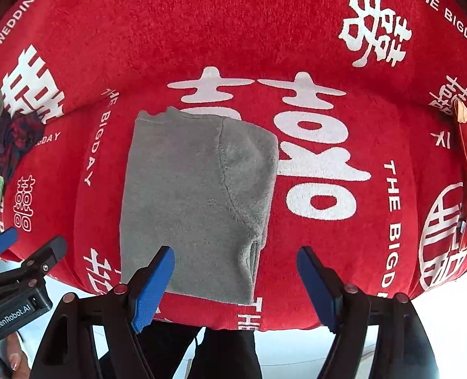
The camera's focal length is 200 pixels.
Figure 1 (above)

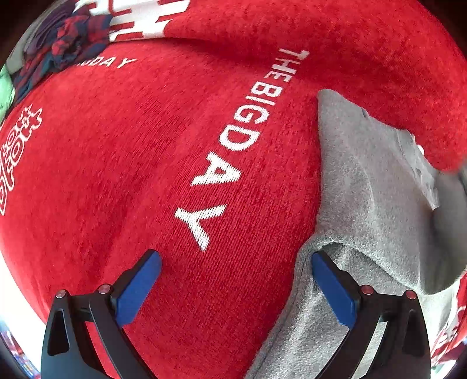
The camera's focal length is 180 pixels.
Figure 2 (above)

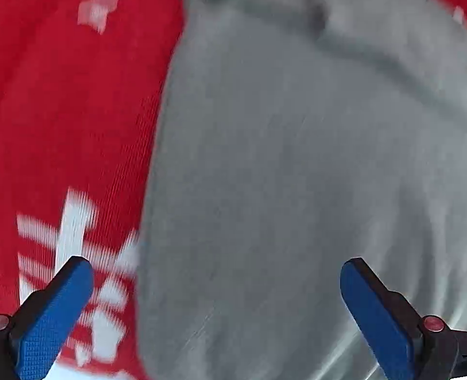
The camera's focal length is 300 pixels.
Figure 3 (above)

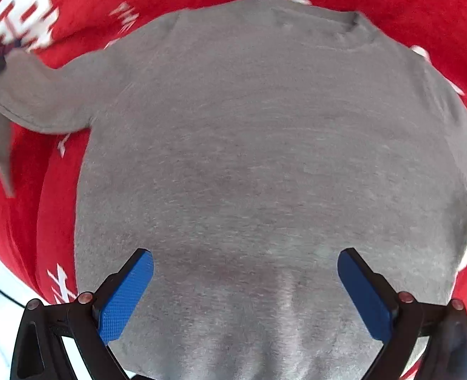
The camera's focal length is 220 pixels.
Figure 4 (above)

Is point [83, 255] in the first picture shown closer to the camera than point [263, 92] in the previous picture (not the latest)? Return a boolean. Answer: False
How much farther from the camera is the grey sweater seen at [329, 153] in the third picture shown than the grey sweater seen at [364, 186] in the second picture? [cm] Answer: 8.2
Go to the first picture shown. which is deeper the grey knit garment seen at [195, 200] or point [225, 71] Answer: point [225, 71]
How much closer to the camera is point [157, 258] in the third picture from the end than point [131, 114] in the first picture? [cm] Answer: 26.4
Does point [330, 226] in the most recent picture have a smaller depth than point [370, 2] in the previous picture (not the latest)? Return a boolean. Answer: True
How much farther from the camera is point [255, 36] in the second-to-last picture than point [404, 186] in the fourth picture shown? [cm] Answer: 4.6
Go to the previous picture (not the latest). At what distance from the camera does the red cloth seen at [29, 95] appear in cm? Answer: 18.3
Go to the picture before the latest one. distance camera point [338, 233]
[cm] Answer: 18.5
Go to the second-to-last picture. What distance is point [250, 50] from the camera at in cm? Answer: 19.3
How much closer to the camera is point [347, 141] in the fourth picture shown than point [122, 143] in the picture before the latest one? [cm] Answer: 2.9
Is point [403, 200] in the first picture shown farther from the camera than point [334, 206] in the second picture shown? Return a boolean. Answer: True
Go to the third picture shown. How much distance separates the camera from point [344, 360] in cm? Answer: 18.3
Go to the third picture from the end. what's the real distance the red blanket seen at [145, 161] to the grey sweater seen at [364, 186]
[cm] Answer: 17.6
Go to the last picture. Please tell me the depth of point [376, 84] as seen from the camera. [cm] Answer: 17.1
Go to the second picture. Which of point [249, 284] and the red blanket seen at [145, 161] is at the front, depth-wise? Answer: point [249, 284]
